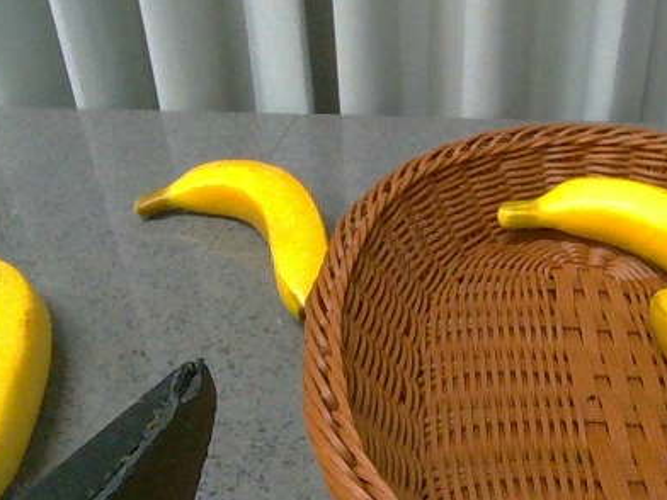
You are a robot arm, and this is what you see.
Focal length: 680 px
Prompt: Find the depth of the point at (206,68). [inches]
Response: I'd say 25.8 in.

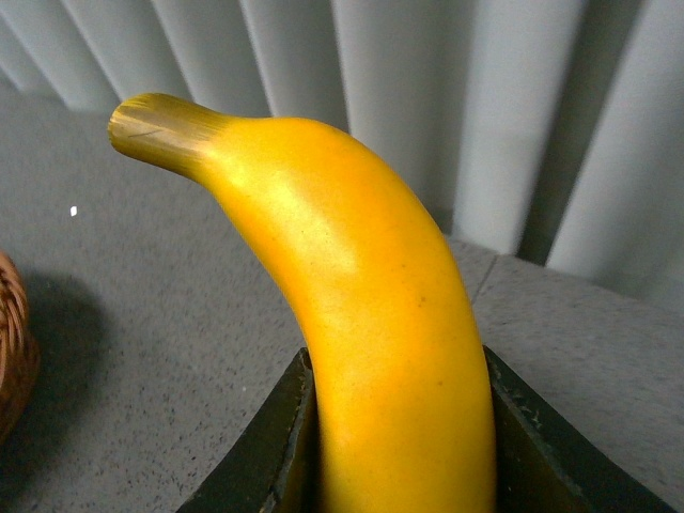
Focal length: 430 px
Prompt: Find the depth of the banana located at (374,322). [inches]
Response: I'd say 3.0 in.

